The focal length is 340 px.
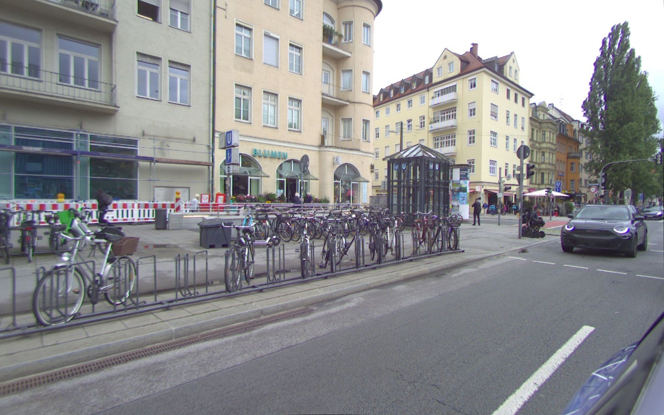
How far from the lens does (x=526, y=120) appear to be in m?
51.9

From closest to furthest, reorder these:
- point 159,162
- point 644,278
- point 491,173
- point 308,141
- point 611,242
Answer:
point 644,278, point 611,242, point 159,162, point 308,141, point 491,173

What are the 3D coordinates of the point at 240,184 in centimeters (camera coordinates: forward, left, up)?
(2772, 706, 150)

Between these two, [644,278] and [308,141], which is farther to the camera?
[308,141]

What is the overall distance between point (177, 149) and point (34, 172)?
618 centimetres

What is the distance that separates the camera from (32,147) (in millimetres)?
14172

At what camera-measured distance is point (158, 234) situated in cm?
1266

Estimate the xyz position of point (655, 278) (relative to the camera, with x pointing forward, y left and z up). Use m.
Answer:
(6.82, -6.51, -1.44)

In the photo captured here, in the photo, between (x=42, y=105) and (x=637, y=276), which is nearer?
(x=637, y=276)

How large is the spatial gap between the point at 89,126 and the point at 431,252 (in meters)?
16.5

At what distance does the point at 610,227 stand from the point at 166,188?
62.0 feet

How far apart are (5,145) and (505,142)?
50312mm

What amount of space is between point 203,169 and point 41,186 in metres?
7.30

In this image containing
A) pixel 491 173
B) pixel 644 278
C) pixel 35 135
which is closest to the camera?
pixel 644 278

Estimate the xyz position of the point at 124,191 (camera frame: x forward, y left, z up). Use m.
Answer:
(16.80, 9.94, 0.59)

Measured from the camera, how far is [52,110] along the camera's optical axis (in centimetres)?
1535

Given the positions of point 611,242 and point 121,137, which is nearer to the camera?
point 611,242

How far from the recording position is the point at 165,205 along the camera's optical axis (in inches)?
682

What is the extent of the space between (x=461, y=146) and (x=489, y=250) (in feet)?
126

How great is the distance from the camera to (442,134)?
48270 millimetres

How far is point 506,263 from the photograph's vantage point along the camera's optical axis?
27.8 ft

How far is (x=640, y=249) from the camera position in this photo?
11326 millimetres

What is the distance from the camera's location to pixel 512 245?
11.8 metres
